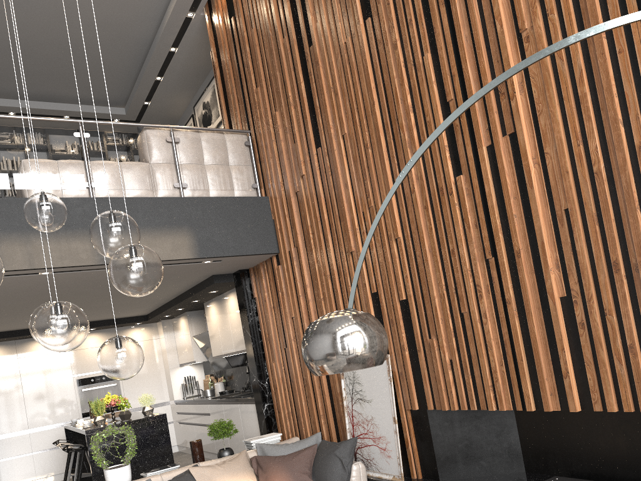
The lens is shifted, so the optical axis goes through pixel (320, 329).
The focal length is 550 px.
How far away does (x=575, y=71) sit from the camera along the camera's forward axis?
276 cm

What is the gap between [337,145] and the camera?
4.59 meters

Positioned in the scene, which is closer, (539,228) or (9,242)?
(539,228)

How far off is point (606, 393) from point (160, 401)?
26.3ft

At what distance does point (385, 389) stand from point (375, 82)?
2.35 meters

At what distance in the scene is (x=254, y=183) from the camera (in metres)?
5.74

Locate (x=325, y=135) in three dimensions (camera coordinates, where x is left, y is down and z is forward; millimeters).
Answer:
(-41, -1680, 4742)

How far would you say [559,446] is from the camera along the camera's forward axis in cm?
368

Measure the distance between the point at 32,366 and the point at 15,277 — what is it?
446cm

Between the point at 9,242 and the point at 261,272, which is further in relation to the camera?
the point at 261,272

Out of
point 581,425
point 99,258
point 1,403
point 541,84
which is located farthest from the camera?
point 1,403

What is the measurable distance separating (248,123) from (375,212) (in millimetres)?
2426

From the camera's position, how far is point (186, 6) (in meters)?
6.33

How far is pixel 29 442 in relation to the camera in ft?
27.8

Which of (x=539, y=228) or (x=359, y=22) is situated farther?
(x=359, y=22)

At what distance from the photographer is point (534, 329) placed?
3.16 m

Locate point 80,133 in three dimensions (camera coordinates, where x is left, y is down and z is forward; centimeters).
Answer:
(215, -176, 491)

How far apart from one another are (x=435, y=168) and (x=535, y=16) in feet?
3.36

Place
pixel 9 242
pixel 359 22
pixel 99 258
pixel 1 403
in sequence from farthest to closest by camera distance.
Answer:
pixel 1 403
pixel 99 258
pixel 9 242
pixel 359 22

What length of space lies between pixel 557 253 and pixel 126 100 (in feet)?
25.5

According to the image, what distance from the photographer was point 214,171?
18.1ft

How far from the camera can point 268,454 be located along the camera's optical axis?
15.6ft

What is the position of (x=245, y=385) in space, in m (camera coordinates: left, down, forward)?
(1.13, 0.84, 8.22)
